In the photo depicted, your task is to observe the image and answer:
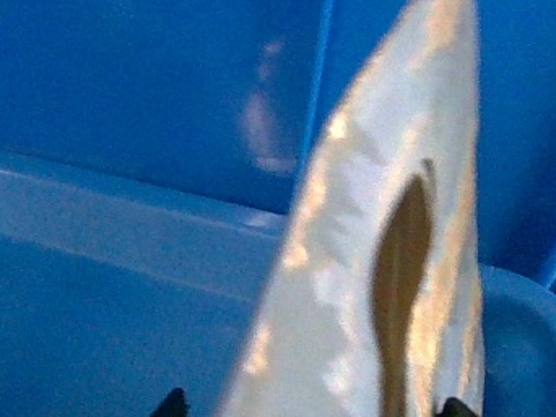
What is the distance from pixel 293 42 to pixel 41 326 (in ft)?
0.44

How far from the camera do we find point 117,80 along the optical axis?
231 mm

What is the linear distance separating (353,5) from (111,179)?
0.12 meters

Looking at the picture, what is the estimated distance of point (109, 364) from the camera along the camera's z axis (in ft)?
0.73

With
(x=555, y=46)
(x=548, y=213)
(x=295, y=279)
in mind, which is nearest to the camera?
(x=295, y=279)

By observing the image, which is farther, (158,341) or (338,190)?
(158,341)

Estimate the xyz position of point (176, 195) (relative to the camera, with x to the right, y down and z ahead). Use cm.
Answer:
(-3.9, -0.5, 25.2)

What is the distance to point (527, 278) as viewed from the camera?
0.783 ft

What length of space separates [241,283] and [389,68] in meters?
0.17

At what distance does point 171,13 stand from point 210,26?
13 millimetres

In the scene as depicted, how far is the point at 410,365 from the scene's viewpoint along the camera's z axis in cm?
8.9

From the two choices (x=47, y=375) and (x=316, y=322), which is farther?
(x=47, y=375)

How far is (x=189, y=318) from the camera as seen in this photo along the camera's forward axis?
0.789 feet

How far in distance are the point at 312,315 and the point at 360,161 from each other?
20 millimetres

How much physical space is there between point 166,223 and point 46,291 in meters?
0.05

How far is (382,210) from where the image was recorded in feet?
0.26

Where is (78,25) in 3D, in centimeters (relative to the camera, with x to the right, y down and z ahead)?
(-6.7, -6.1, 22.2)

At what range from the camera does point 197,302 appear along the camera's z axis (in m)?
0.25

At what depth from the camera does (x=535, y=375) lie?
0.20 m

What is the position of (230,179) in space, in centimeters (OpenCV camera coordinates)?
(-1.8, -1.0, 24.4)

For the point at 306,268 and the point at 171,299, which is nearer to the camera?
the point at 306,268

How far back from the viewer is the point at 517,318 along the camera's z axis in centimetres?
21.6

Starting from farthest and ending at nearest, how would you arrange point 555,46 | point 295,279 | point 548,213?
point 548,213
point 555,46
point 295,279
